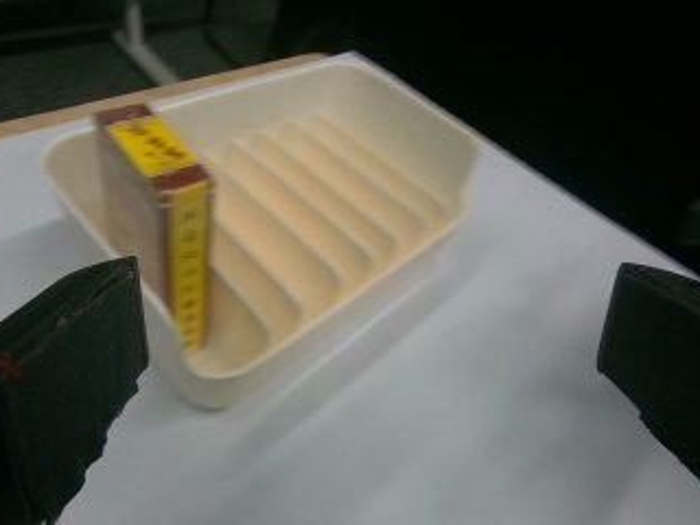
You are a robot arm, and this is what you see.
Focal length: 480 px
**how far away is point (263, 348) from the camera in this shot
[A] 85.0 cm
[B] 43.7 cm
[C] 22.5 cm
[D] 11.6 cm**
[C] 22.5 cm

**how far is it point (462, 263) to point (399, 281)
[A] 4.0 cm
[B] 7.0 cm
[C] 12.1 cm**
[B] 7.0 cm

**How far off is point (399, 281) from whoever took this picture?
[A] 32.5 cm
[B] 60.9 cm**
[A] 32.5 cm

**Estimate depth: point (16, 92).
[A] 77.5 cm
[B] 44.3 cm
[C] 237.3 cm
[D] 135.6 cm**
[D] 135.6 cm

